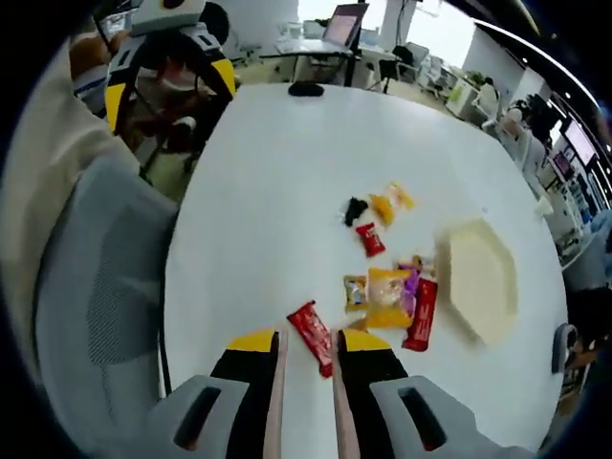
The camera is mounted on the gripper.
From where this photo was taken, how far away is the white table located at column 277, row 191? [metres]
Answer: About 0.293 m.
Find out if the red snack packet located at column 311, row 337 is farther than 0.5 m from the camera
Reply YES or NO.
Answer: NO
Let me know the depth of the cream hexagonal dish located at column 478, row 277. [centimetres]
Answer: Around 24.9 cm.
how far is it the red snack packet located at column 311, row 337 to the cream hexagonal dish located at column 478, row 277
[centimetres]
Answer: Somewhere around 29.1 cm.
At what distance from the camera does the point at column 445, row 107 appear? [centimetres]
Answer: It's roughly 254.2 cm from the lens.
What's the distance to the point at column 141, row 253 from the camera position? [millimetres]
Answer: I'd say 216 mm.
